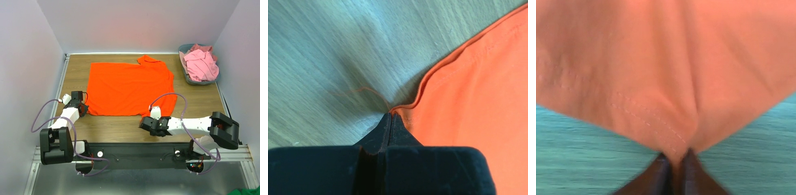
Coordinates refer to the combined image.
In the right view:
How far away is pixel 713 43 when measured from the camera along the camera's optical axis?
0.436 ft

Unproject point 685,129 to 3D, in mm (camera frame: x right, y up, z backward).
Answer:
(10, -17, -142)

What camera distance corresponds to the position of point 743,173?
0.154m

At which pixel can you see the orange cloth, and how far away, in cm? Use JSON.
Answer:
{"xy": [692, 37], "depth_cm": 13.2}

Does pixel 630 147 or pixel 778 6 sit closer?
pixel 778 6

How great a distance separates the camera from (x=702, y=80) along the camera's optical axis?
0.136 metres

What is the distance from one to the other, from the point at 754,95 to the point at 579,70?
89 mm

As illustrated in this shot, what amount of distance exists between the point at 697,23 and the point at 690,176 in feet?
0.236

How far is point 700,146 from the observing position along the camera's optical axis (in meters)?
0.146

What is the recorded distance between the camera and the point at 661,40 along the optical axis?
0.132m

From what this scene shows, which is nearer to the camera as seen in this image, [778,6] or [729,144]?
[778,6]

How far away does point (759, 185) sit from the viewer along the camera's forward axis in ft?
0.513

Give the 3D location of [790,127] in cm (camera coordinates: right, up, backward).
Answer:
(7.0, -1.7, -14.6)

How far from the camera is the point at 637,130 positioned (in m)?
0.144

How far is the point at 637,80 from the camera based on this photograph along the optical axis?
0.136 metres

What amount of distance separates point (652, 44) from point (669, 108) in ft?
0.107

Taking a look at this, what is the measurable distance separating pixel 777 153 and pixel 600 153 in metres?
0.102
